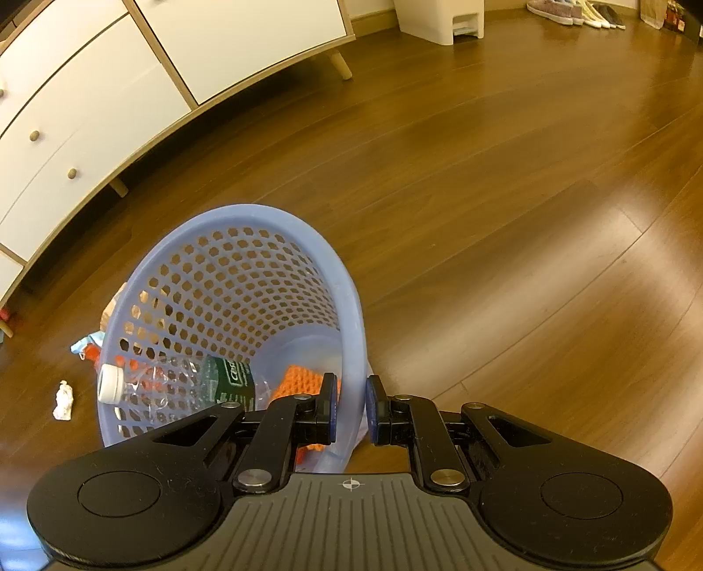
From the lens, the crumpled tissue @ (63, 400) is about 20.5 in away.
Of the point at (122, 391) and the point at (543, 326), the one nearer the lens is the point at (122, 391).
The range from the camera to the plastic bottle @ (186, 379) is 8.6 in.
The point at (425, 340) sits 15.7 in from the camera.
